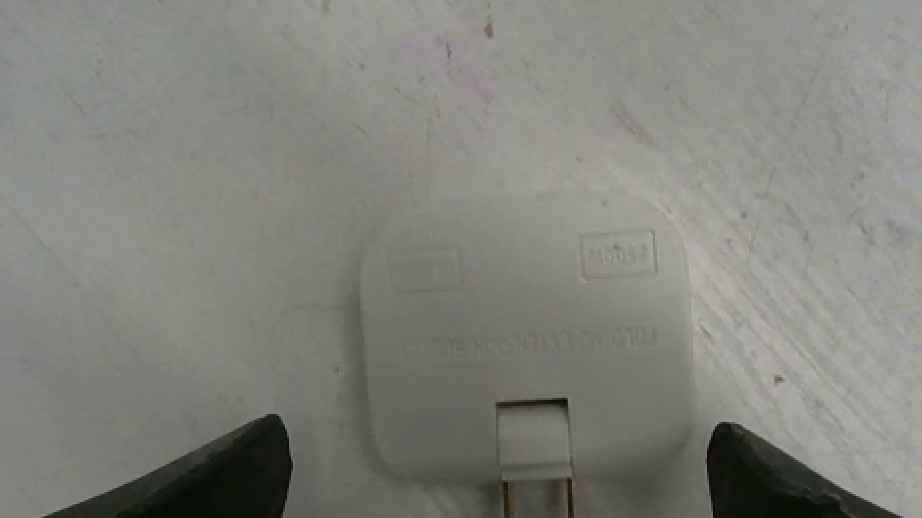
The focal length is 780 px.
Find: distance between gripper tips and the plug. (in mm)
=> 25
